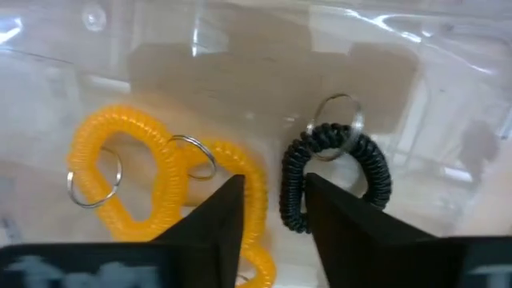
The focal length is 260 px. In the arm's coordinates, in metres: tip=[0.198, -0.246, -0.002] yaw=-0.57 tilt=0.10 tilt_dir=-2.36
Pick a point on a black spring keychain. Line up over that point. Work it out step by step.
Black spring keychain: at (334, 135)
Spot straight below the gripper: (279, 186)
Gap right in the picture ≈ 0.020 m
Gap up in the picture ≈ 0.024 m
Picture right, in the arm's axes = (cos(yaw), sin(yaw)) = (cos(-0.57), sin(-0.57)) = (0.842, -0.540)
Picture up, in the arm's axes = (-sin(yaw), cos(yaw)) = (0.540, 0.842)
Move = gap right · picture right + gap up · picture up = 0.020 · (0.842, -0.540) + 0.024 · (0.540, 0.842) = (0.030, 0.009) m
Target = tip + move = (0.198, -0.246) + (0.030, 0.009) = (0.228, -0.237) m
Length of the move = √(0.030² + 0.009²) = 0.031 m
Already lined up (within 0.02 m)? 0.031 ≥ 0.02, so no
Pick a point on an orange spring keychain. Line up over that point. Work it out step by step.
Orange spring keychain: at (118, 118)
Spot straight below the gripper: (279, 186)
Gap right in the picture ≈ -0.061 m
Gap up in the picture ≈ 0.030 m
Picture right, in the arm's axes = (cos(yaw), sin(yaw)) = (cos(-0.57), sin(-0.57)) = (0.842, -0.540)
Picture up, in the arm's axes = (-sin(yaw), cos(yaw)) = (0.540, 0.842)
Move = gap right · picture right + gap up · picture up = -0.061 · (0.842, -0.540) + 0.030 · (0.540, 0.842) = (-0.035, 0.058) m
Target = tip + move = (0.198, -0.246) + (-0.035, 0.058) = (0.163, -0.188) m
Length of the move = √((-0.035)² + 0.058²) = 0.068 m
Already lined up (within 0.02 m)? 0.068 ≥ 0.02, so no
